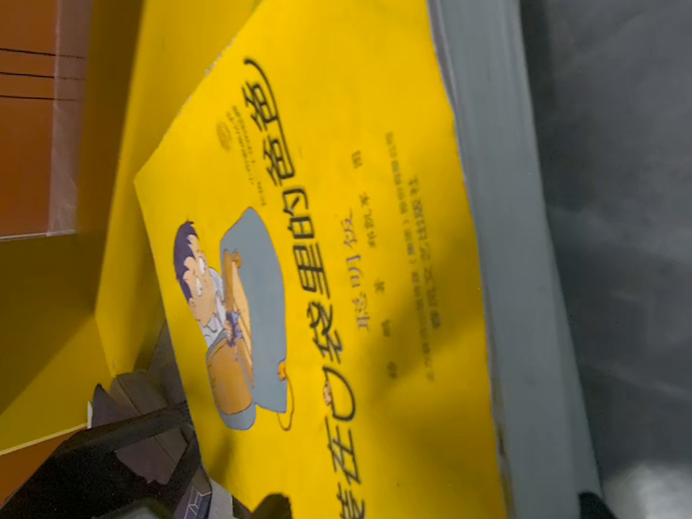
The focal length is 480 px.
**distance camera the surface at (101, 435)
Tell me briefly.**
26.4cm, roughly.

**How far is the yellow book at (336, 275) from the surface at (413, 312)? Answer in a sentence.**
That's roughly 2.8cm.

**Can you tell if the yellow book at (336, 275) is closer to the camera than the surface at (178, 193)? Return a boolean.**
True

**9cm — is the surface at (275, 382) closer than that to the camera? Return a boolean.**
False

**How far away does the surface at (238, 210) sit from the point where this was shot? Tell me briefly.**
16.2cm from the camera.

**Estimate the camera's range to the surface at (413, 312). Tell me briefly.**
Estimated at 10.0cm.

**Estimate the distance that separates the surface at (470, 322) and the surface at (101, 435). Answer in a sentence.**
That's roughly 23.6cm.

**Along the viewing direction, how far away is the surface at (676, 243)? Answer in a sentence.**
The depth is 8.4cm.

